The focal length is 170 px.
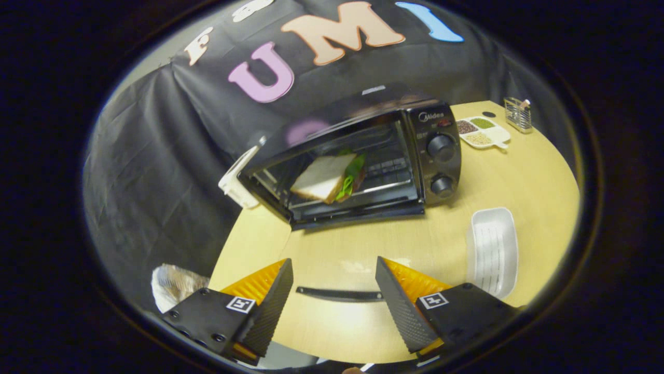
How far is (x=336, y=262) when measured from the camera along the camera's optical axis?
0.272 meters

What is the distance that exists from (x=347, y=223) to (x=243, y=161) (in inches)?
17.07

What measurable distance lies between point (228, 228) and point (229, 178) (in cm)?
39.7

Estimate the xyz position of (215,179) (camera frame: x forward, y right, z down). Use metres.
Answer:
(0.692, -0.603, -0.082)

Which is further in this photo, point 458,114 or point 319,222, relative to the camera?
point 458,114

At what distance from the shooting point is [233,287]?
0.078 meters

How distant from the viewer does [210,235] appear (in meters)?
0.624

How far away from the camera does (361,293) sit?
8.24 inches

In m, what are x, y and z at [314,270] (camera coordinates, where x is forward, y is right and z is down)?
(0.278, -0.040, 0.160)

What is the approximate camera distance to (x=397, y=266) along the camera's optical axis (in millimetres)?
117

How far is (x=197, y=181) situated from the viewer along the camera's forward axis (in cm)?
60.4

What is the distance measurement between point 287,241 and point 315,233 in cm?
7.9

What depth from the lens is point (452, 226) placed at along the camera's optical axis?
0.702ft

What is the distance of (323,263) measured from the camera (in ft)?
0.919

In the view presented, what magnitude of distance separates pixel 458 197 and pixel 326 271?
0.271 metres

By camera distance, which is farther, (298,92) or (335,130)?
(298,92)

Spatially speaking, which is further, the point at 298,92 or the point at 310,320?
the point at 298,92
